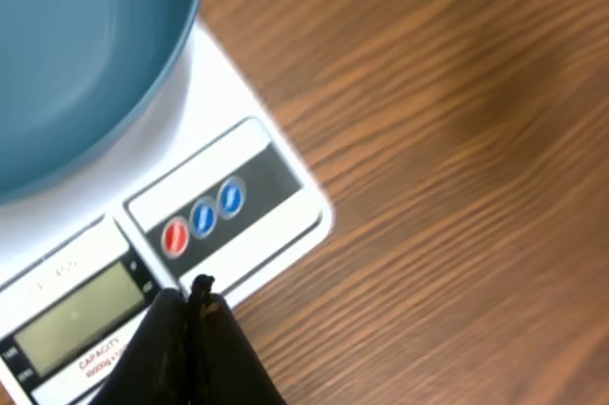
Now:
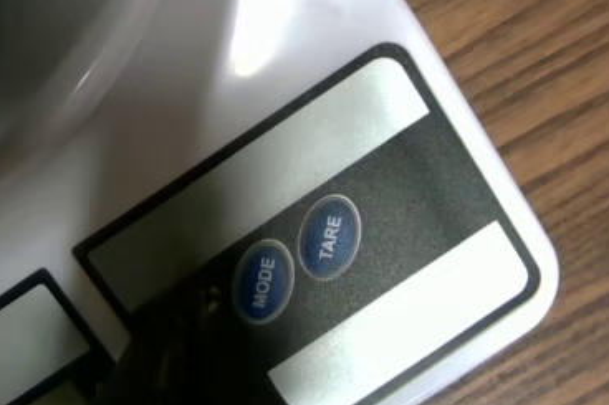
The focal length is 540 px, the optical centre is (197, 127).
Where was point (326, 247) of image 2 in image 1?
[229, 202]
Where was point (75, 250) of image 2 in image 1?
[122, 203]
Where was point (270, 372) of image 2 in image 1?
[207, 258]
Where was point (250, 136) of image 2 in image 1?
[195, 154]
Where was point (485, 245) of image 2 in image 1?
[296, 201]
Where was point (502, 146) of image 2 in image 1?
[313, 165]
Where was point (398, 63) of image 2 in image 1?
[256, 124]
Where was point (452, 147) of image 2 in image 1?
[279, 159]
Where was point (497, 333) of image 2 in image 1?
[306, 240]
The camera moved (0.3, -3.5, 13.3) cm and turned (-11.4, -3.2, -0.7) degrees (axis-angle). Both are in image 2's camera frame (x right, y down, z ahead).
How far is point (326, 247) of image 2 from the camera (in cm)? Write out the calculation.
Match in image 1: (229, 202)
Lens distortion: small
Without the rotation = (229, 202) rotated by (11.4, 3.2, 0.7) degrees = (259, 95)
Disparity in y = 95 - 247 = -152 px
Pixels from centre = 95 - 127 = -32 px
Depth = (focal length * move down - pixels from centre * move ahead) / disparity = (540 * (-3.5) - (-32) * 13.3) / (-152) = (-1890 - (-425.6)) / (-152) = -1464.4 / (-152) = 9.6 cm
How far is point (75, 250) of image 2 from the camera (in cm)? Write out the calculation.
Match in image 1: (122, 203)
Lens distortion: small
Without the rotation = (122, 203) rotated by (11.4, 3.2, 0.7) degrees = (153, 94)
Disparity in y = 94 - 250 = -156 px
Pixels from centre = 94 - 127 = -33 px
Depth = (focal length * move down - pixels from centre * move ahead) / disparity = (540 * (-3.5) - (-33) * 13.3) / (-156) = (-1890 - (-438.9)) / (-156) = -1451.1 / (-156) = 9.3 cm
